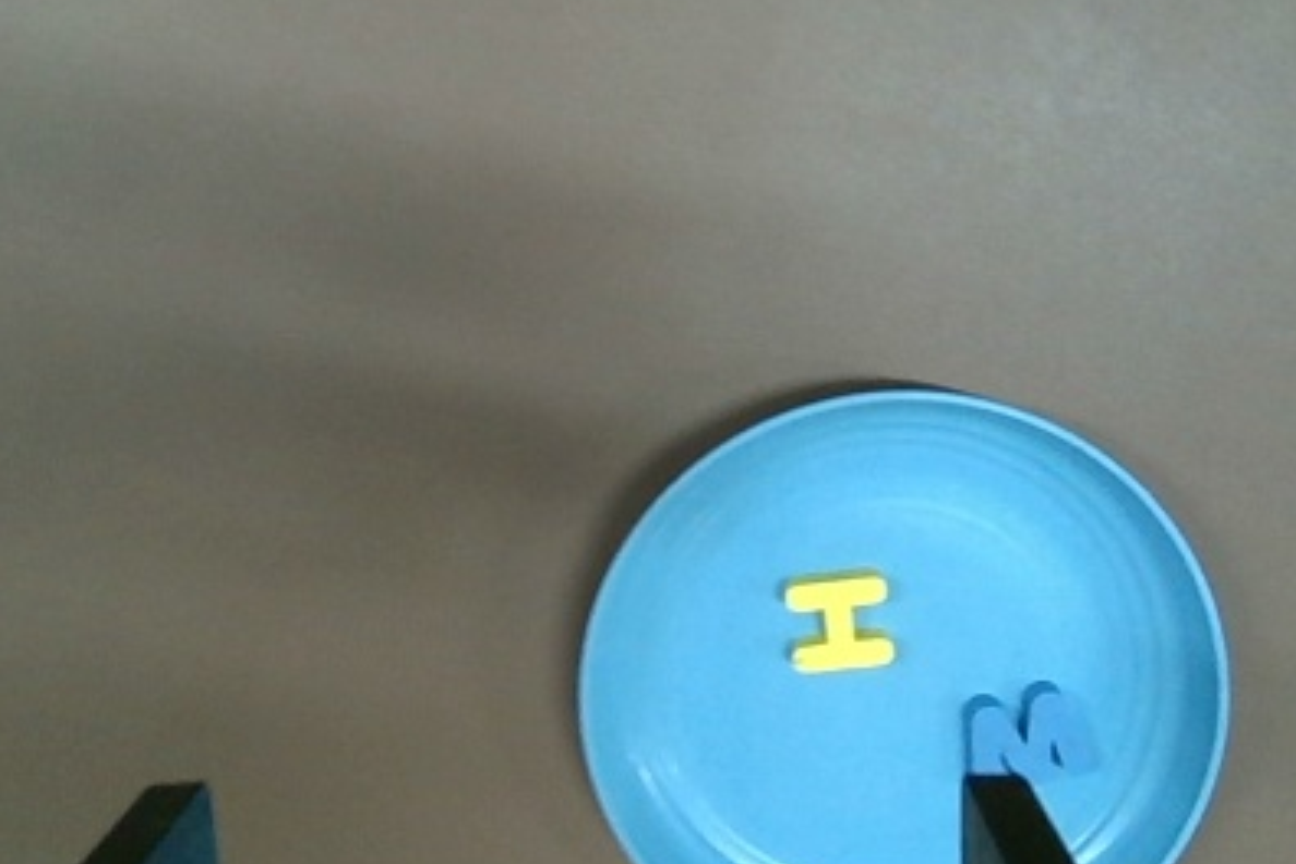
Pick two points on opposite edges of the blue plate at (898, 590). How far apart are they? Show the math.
Physical span ≈ 19.8 cm
Edge pixels: (613, 829), (1189, 547)
Span in pixels = sqrt((1189 - 613)^2 + (829 - 547)^2) = 641 px
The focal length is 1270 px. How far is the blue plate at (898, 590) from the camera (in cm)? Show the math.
Depth = focal length * physical span / span in pixels = 1270 * 19.8 / 641 = 39.2 cm
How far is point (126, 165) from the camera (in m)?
0.402
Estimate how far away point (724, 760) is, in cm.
40.9
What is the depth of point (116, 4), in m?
0.396
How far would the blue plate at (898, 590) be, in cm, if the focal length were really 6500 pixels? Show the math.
Depth = focal length * physical span / span in pixels = 6500 * 19.8 / 641 = 200.8 cm
